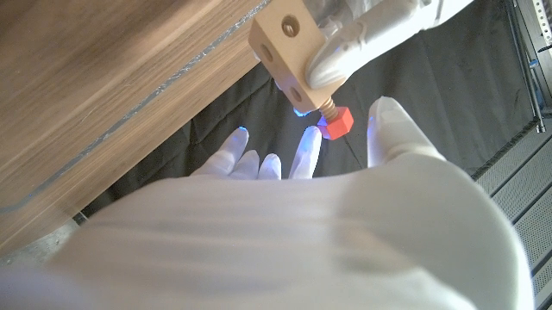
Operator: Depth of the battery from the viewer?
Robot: I don't see the battery anywhere in the frame.
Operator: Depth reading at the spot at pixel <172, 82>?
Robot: The spot at pixel <172, 82> sits about 30.5 centimetres away.
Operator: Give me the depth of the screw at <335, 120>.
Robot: The screw at <335, 120> sits about 14.2 centimetres away.
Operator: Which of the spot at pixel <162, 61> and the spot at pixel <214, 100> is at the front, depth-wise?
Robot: Closer: the spot at pixel <162, 61>
